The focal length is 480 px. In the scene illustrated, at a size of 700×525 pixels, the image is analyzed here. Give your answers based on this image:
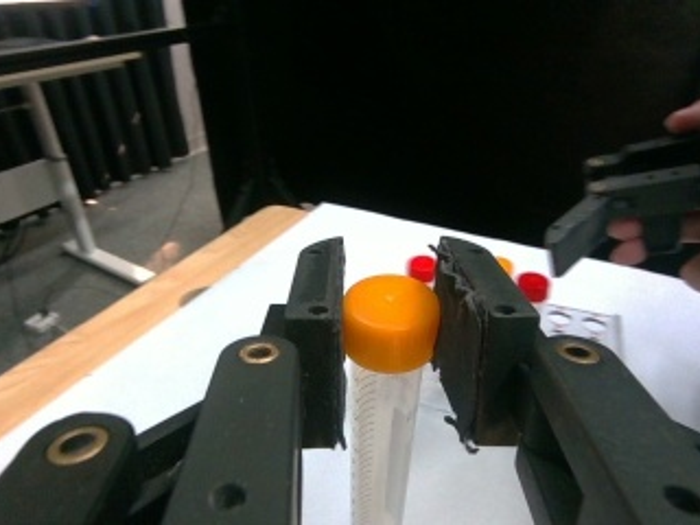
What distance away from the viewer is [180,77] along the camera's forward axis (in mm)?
2544

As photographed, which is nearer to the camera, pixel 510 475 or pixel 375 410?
pixel 375 410

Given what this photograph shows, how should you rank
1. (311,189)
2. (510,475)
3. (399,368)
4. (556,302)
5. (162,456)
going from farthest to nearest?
(311,189)
(556,302)
(510,475)
(399,368)
(162,456)

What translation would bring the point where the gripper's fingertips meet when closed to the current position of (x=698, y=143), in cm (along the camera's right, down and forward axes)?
(16.7, -6.8, 12.5)

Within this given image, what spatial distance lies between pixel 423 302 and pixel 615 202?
0.613ft

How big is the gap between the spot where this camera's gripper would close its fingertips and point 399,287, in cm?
1.6

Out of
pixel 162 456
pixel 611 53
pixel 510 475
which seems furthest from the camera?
pixel 611 53

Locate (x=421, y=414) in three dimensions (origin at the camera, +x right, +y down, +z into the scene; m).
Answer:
(0.056, 0.119, 0.373)

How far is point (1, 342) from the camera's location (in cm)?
140.0

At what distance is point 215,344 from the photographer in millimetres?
447

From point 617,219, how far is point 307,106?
1.228 m

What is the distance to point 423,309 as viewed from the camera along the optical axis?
0.303 feet

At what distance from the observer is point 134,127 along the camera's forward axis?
2309mm

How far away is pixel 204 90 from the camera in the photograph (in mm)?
1420

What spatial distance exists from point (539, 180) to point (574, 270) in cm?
57.9

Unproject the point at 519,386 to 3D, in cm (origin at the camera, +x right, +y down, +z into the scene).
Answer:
(2.7, 2.0, 7.6)

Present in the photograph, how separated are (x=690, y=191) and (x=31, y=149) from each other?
7.369 feet

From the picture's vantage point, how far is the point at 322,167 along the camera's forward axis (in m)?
1.441

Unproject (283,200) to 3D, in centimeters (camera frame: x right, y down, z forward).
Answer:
(-22.7, -21.2, 161.8)

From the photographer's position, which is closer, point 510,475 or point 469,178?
point 510,475

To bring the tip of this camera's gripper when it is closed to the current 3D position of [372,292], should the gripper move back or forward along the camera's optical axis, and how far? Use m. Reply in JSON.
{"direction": "back", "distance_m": 0.018}

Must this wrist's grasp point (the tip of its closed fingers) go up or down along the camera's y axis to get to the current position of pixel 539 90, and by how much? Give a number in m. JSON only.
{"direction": "up", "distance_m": 0.363}

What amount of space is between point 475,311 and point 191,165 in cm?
273.5

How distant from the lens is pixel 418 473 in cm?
32.9

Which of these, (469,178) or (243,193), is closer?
(469,178)

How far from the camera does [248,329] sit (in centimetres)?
46.4
